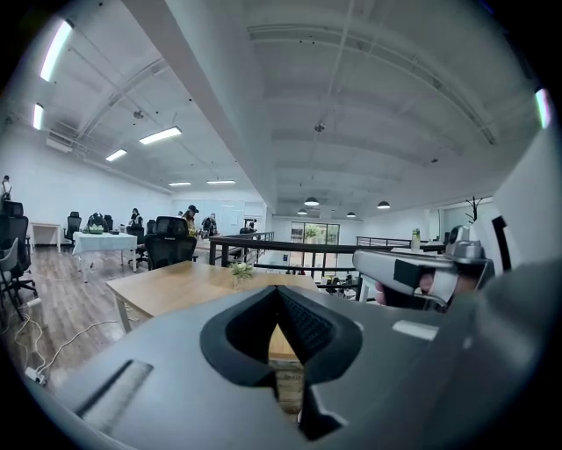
**what's the gap in depth from the surface at (263, 275) to the surface at (357, 127)**
Compared with the surface at (263, 275), the surface at (357, 127) is farther from the lens by 155cm.

**Does the surface at (297, 175) lie beyond 380cm of the camera?**
yep

**Distance of the surface at (267, 277) from the lens?**
From the lens, the surface at (267, 277) is about 101cm away.

**When you look at this photo, can you tell me which of the two, the surface at (245, 198) or the surface at (286, 279), is positioned farther away from the camera that took it?**
Between the surface at (245, 198) and the surface at (286, 279), the greater distance from the camera belongs to the surface at (245, 198).

**Distance, the surface at (357, 127) to the surface at (286, 279)?**
The surface at (357, 127) and the surface at (286, 279) are 377cm apart.

**how far away is the surface at (297, 175) from the surface at (263, 275)**
Measured in 3D, the distance from the surface at (263, 275) to the surface at (297, 175) is 529cm.

**Give me the range from the camera to the surface at (331, 138).**
The photo places the surface at (331, 138) at a depth of 323cm.

